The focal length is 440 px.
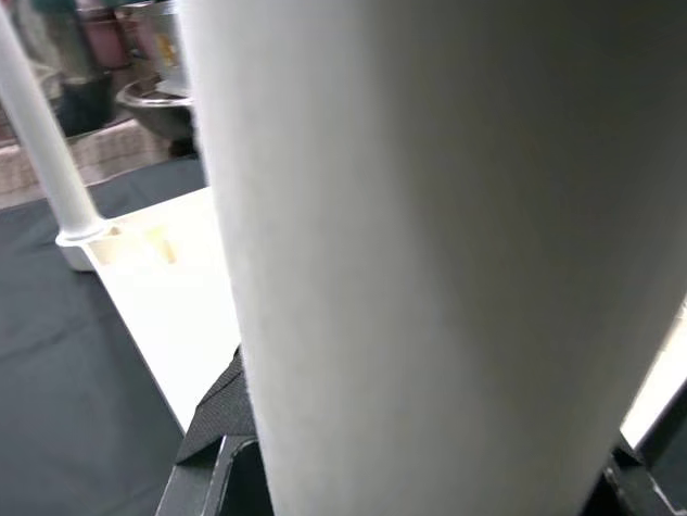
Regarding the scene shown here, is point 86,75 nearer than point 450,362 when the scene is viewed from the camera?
No

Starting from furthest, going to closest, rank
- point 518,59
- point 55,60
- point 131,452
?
point 55,60, point 131,452, point 518,59

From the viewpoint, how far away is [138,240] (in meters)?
0.46

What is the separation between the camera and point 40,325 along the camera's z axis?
40.6 centimetres

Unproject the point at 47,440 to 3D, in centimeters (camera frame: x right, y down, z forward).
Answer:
(-20.7, 12.8, 30.7)

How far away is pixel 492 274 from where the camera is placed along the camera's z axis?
47 mm

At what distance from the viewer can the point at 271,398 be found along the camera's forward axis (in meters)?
0.06

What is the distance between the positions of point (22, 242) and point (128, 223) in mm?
166

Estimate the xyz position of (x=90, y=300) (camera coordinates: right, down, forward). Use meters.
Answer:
(-0.251, 0.042, 0.434)

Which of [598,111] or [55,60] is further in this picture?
[55,60]

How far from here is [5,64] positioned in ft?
1.17

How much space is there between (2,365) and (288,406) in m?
0.42

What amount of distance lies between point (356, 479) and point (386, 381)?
0.060 feet

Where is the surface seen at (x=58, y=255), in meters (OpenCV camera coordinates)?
(-0.329, -0.002, 0.502)

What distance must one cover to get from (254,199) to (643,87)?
41 mm

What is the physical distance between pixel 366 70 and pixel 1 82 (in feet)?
1.45

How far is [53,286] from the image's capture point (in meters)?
0.46

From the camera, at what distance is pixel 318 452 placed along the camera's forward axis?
0.206ft

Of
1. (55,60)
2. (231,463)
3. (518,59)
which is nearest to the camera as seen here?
(518,59)

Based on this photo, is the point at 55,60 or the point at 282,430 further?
the point at 55,60

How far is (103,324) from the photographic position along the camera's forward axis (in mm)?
403

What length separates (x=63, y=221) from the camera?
432 millimetres
